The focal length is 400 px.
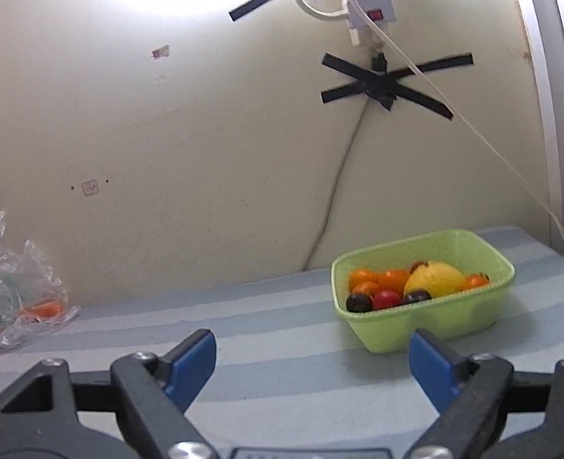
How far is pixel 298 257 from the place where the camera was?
64.7 centimetres

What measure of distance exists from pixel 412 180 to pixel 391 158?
1.83 inches

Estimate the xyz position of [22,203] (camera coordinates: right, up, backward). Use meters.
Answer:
(-0.505, 0.053, -0.683)

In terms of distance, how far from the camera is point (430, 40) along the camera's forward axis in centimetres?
52.6

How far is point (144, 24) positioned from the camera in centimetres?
56.7

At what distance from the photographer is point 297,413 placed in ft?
1.033

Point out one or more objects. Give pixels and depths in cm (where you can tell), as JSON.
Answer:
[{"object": "light green tub", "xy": [430, 326]}, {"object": "yellow fruit", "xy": [436, 280], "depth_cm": 35.3}, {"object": "taped power strip", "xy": [365, 5], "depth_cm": 46.2}, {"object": "crumpled clear plastic bag", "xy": [12, 299]}]

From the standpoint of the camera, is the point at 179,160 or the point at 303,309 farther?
the point at 179,160

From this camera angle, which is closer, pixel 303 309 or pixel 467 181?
pixel 303 309

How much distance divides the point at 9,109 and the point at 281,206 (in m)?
0.556

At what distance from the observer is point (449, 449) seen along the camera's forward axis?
0.055 m

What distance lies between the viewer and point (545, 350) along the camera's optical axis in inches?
11.19

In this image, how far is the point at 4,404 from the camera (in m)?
0.064

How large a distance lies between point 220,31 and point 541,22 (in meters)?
0.476

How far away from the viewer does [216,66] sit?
57.6cm

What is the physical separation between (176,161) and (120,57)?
7.88 inches

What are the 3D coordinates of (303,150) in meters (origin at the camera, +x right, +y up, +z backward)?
(0.031, 0.117, -0.597)
